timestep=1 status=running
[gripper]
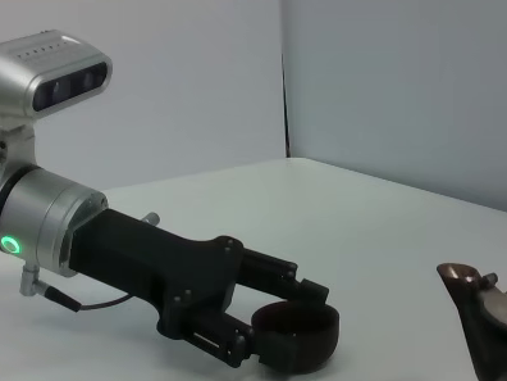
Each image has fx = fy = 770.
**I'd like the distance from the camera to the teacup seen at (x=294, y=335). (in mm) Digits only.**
425

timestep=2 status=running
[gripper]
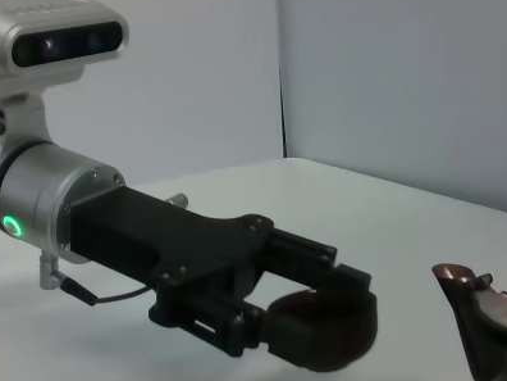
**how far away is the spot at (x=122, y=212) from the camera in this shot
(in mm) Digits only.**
382

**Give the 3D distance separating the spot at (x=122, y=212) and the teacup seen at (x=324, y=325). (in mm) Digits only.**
119

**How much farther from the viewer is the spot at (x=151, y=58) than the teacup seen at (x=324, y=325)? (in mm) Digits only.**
580

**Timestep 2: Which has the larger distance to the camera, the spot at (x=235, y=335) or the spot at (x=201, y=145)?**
spot at (x=201, y=145)

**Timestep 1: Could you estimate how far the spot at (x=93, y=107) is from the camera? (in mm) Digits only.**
882

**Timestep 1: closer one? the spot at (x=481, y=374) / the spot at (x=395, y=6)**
spot at (x=481, y=374)

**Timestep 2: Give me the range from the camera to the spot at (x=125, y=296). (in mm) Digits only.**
560

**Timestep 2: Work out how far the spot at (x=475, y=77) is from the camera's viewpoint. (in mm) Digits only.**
734

